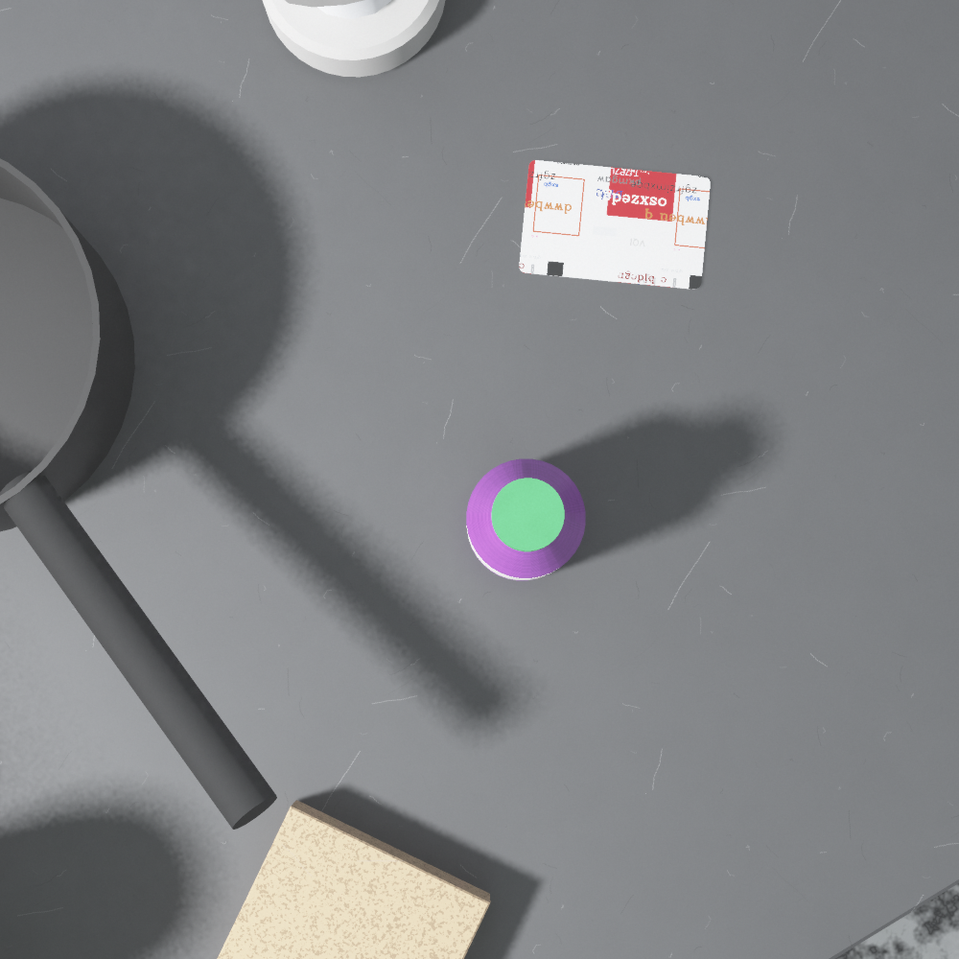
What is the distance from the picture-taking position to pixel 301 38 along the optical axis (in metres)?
0.861

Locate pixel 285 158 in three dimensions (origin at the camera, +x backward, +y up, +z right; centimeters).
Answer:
(-89.1, 15.2, -9.2)

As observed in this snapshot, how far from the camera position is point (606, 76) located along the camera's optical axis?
894mm

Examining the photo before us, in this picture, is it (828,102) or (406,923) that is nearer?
(406,923)

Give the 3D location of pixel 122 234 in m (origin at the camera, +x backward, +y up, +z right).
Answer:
(-0.888, 0.115, -0.168)

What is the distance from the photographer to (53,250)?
34.78 inches

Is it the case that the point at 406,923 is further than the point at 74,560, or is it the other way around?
the point at 406,923

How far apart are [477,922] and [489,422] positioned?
0.228 m

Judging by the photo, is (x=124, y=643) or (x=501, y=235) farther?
(x=501, y=235)

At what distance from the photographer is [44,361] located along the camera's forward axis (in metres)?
0.880

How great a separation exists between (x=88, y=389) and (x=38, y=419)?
0.100 metres

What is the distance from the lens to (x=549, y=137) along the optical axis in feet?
2.925

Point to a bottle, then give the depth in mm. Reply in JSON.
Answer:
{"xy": [525, 519], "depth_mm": 775}

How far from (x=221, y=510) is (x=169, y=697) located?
0.463ft

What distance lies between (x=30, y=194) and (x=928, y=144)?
1.365 ft

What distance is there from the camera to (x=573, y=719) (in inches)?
34.34

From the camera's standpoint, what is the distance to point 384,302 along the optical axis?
0.886m

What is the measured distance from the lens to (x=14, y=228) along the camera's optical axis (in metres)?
0.884
